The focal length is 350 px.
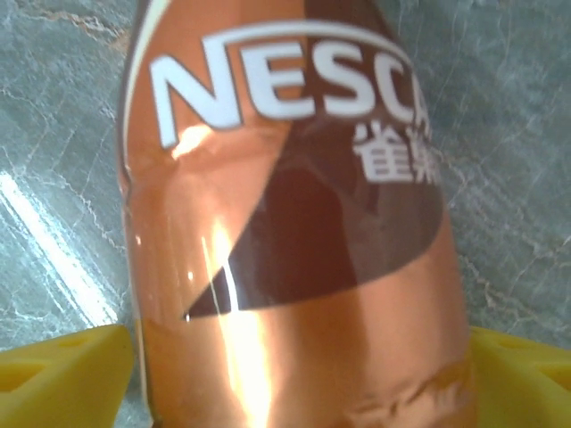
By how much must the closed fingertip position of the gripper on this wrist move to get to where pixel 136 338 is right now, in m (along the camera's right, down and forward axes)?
(-0.045, 0.002, 0.008)

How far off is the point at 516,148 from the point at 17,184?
0.143 metres

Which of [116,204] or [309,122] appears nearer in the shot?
[309,122]

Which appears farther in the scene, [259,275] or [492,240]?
[492,240]

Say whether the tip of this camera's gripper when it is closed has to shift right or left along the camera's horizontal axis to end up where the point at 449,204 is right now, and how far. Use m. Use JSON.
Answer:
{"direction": "right", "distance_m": 0.045}

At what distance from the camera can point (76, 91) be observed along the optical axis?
3.90 inches

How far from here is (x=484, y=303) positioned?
0.324 feet

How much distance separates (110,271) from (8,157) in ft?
0.145

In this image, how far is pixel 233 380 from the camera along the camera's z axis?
0.037 metres

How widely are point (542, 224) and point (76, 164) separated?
5.29 inches

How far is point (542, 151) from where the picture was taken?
0.319 ft

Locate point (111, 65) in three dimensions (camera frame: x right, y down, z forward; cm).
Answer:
(-5.1, -4.2, 9.9)

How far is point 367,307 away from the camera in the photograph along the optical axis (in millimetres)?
37

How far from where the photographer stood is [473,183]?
98 millimetres

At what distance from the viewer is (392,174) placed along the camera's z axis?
0.041 m

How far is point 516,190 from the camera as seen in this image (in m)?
0.098

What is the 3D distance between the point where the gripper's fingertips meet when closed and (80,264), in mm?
65

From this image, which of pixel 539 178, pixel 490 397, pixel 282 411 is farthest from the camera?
pixel 539 178

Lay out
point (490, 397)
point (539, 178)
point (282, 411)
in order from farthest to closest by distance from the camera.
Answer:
point (539, 178) > point (490, 397) > point (282, 411)

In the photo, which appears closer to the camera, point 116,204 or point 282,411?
point 282,411

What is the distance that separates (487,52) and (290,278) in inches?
3.79

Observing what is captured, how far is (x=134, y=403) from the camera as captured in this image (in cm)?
10.2

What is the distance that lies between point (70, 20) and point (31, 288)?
0.256 ft

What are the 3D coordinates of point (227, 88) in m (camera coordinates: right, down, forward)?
(-0.007, -0.014, 0.040)

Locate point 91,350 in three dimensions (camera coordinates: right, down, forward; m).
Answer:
(-0.043, 0.031, 0.076)

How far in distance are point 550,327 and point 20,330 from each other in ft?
0.504
